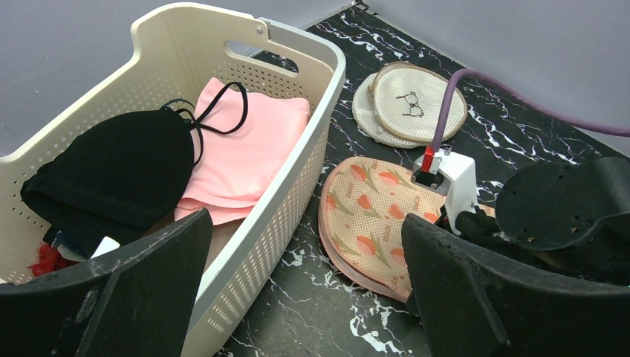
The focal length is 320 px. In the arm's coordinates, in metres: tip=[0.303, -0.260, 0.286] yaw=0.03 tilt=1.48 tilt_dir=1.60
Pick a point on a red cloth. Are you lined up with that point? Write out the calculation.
Red cloth: pixel (53, 262)
Going straight down, the gripper lands at: (298, 330)
Gap right in the image ≈ -0.269 m
Gap up in the image ≈ 0.052 m
Image right, in the arm's axes = (cos(yaw), sin(yaw)) = (cos(0.03), sin(0.03)) = (1.000, 0.030)
Image up, in the arm's axes = (-sin(yaw), cos(yaw)) = (-0.030, 1.000)
Move = gap right × image right + gap up × image up = -0.269 × (1.000, 0.030) + 0.052 × (-0.030, 1.000) = (-0.271, 0.044) m
Goal = tip + move = (0.303, -0.260) + (-0.271, 0.044) = (0.032, -0.216) m
Distance to move = √((-0.271)² + 0.044²) = 0.275 m
Lined up (within 0.02 m)? 0.275 ≥ 0.02, so no
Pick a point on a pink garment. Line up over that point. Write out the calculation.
Pink garment: pixel (246, 154)
Going straight down, the gripper lands at: (298, 330)
Gap right in the image ≈ -0.062 m
Gap up in the image ≈ 0.154 m
Image right, in the arm's axes = (cos(yaw), sin(yaw)) = (cos(0.03), sin(0.03)) = (1.000, 0.030)
Image up, in the arm's axes = (-sin(yaw), cos(yaw)) = (-0.030, 1.000)
Move = gap right × image right + gap up × image up = -0.062 × (1.000, 0.030) + 0.154 × (-0.030, 1.000) = (-0.067, 0.152) m
Goal = tip + move = (0.303, -0.260) + (-0.067, 0.152) = (0.236, -0.108) m
Distance to move = √((-0.067)² + 0.152²) = 0.166 m
Lined up before the move (within 0.02 m)? 0.166 ≥ 0.02, so no
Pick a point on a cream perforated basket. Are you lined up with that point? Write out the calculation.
Cream perforated basket: pixel (182, 33)
Going straight down, the gripper lands at: (298, 330)
Gap right in the image ≈ -0.165 m
Gap up in the image ≈ 0.332 m
Image right, in the arm's axes = (cos(yaw), sin(yaw)) = (cos(0.03), sin(0.03)) = (1.000, 0.030)
Image up, in the arm's axes = (-sin(yaw), cos(yaw)) = (-0.030, 1.000)
Move = gap right × image right + gap up × image up = -0.165 × (1.000, 0.030) + 0.332 × (-0.030, 1.000) = (-0.175, 0.327) m
Goal = tip + move = (0.303, -0.260) + (-0.175, 0.327) = (0.128, 0.067) m
Distance to move = √((-0.175)² + 0.327²) = 0.371 m
Lined up (within 0.02 m)? 0.371 ≥ 0.02, so no
